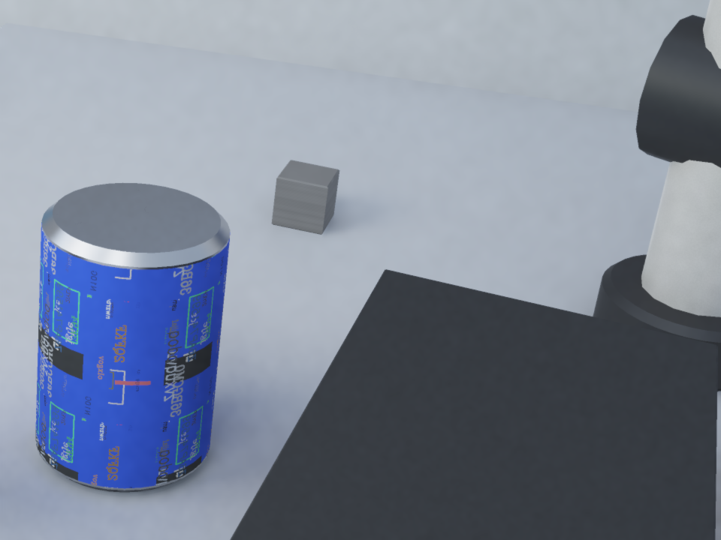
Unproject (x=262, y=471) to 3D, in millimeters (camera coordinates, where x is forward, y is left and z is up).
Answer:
(572, 42, -87)

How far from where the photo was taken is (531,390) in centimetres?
47.3

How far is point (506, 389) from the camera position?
472mm

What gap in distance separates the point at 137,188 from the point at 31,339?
134mm

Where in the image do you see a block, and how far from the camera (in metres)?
(305, 196), 0.788 metres

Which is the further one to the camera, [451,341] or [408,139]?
[408,139]

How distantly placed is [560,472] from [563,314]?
11.3 centimetres

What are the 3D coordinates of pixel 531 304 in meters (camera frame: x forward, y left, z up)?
(0.535, -0.069, -0.014)

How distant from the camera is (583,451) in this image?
0.442 metres

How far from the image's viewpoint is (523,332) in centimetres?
51.2

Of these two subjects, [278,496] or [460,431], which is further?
[460,431]

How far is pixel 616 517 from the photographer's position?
16.17 inches

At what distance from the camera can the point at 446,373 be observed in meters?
0.476

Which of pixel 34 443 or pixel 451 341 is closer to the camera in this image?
pixel 451 341

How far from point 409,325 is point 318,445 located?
0.309 ft

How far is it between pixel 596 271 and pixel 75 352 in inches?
15.08

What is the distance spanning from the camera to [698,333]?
2.197 feet

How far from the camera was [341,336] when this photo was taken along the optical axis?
0.688m
